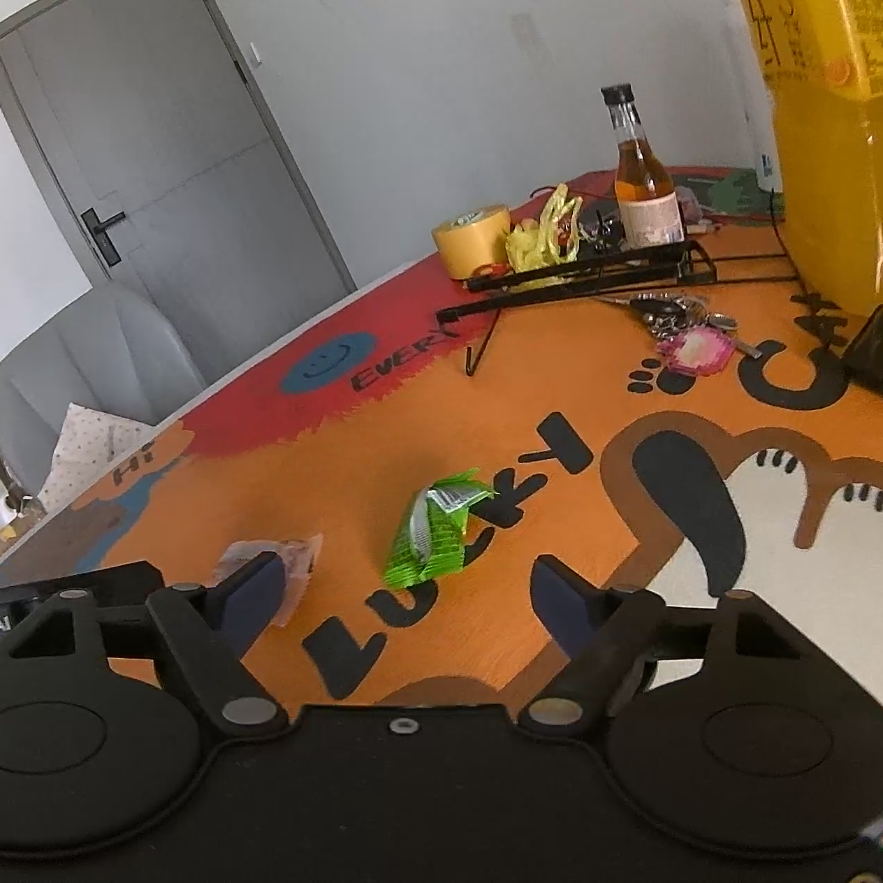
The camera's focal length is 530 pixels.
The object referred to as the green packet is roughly 5.6 cm long.
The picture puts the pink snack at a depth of 25.3 cm.
